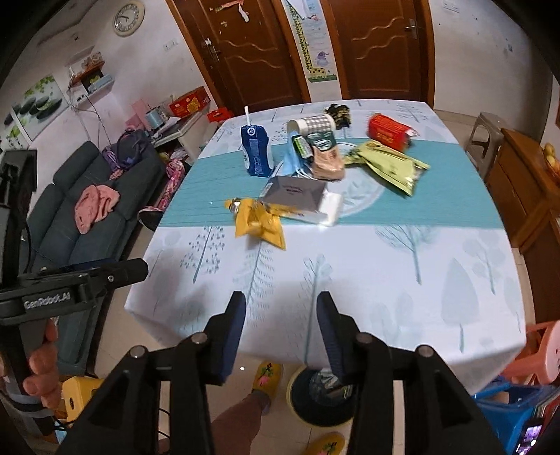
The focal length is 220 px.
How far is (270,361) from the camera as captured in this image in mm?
220

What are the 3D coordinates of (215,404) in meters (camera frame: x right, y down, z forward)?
(-0.292, 0.734, 0.730)

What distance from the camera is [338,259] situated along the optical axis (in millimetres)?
264

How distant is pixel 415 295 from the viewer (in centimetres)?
20.8

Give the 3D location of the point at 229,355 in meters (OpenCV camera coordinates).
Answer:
(-0.019, 0.042, 0.071)

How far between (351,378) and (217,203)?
0.38 m

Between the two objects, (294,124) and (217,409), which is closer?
(294,124)

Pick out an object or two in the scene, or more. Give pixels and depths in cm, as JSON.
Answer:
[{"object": "round bin", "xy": [315, 396], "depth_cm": 66.7}, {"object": "yellow wrapper", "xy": [259, 222], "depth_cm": 26.7}, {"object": "green foil bag", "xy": [388, 165], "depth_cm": 28.3}, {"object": "grey envelope-like box", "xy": [295, 194], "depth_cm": 31.0}, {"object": "red pack", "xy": [387, 132], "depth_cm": 33.4}]

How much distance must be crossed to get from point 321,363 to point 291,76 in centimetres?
221.9

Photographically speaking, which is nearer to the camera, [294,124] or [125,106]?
[294,124]

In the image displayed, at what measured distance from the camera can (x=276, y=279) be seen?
273 mm

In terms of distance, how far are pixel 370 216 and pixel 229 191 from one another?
0.856 ft

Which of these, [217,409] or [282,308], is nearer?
[282,308]

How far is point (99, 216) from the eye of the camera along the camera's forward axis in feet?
3.77

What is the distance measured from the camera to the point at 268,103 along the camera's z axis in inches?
75.20

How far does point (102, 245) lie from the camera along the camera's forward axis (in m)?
1.10

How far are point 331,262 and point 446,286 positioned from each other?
15.5 centimetres

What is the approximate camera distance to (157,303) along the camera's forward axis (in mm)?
305
